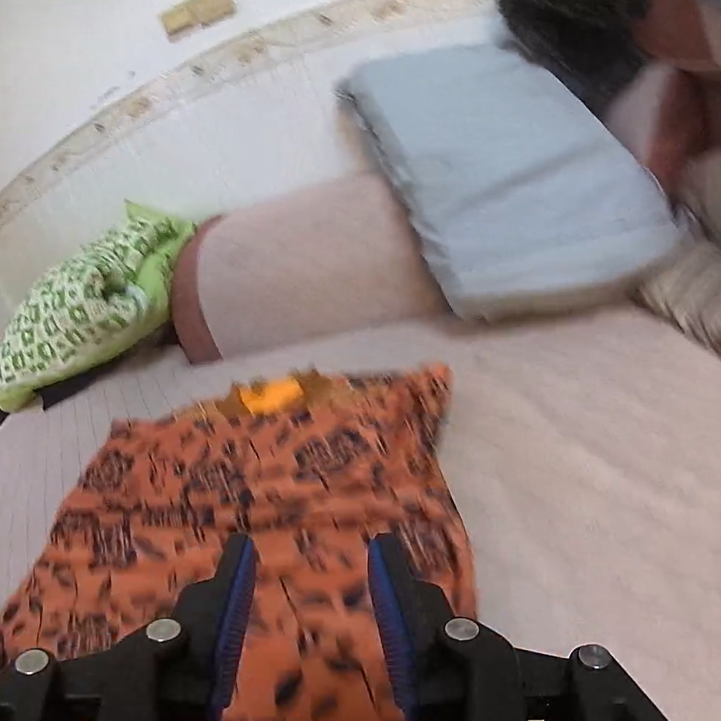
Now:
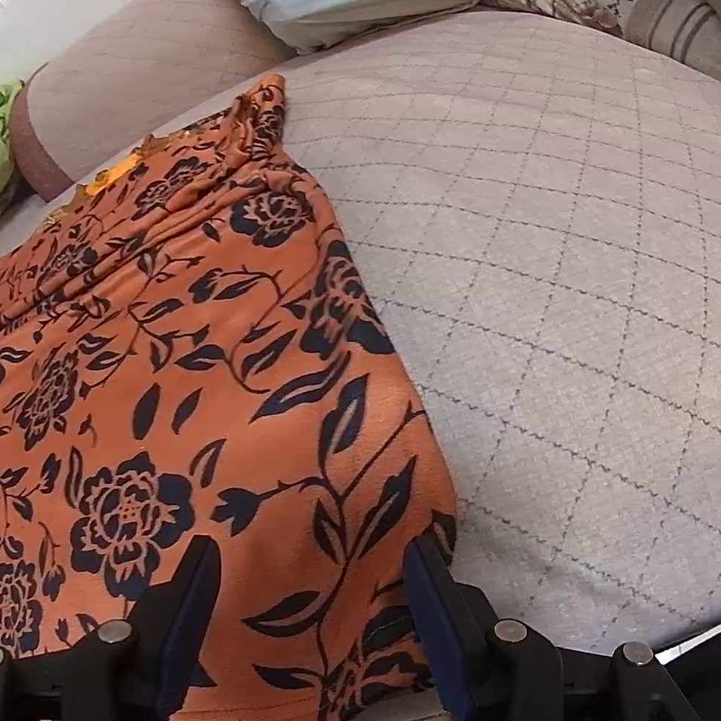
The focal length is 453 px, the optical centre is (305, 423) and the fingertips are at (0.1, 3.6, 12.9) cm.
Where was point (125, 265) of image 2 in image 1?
[281, 531]
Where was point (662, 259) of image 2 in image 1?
[689, 678]
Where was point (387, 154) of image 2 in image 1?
[527, 515]
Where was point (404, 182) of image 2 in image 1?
[536, 560]
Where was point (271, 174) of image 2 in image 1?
[429, 505]
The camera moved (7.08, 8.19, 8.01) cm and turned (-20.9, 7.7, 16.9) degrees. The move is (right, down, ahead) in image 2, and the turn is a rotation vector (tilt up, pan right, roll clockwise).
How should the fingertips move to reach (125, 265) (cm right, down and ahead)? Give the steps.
Match in image 1: (281, 531)
Lens distortion: too large to triangulate
Depth by eye: about 29.9 cm
Right of the camera: about -13.2 cm
Down from the camera: about -11.5 cm
Offset = (right, down, depth) - fingertips = (-13.2, -11.5, 29.9) - (0.1, 3.6, 12.9) = (-13.3, -15.1, 17.0) cm
Would closing now pinch that exact spot? no
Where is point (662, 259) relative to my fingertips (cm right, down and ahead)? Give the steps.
Match in image 1: (689, 678)
Lens distortion: too large to triangulate
Depth by eye: about 14.7 cm
Right of the camera: about 16.2 cm
Down from the camera: about -7.4 cm
Offset = (right, down, depth) - fingertips = (16.2, -7.4, 14.7) - (0.1, 3.6, 12.9) = (16.1, -11.0, 1.8) cm
Would closing now pinch that exact spot? no
